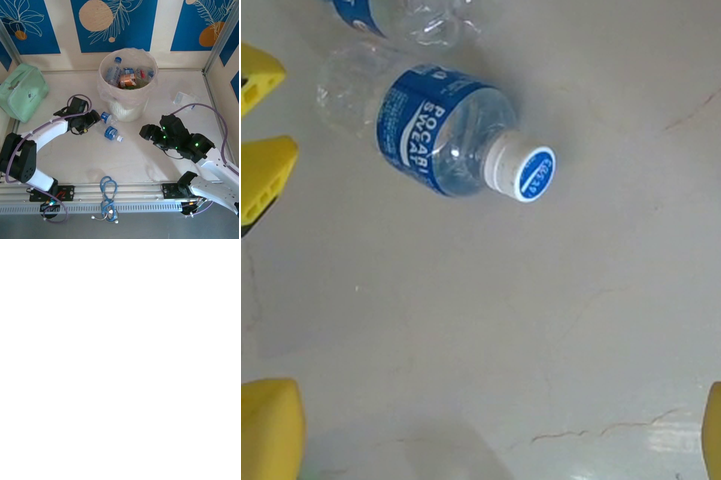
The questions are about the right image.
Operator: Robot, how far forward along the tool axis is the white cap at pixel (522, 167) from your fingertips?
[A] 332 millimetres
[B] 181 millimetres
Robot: [B] 181 millimetres
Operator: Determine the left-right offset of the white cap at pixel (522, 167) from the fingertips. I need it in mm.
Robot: Right by 9 millimetres
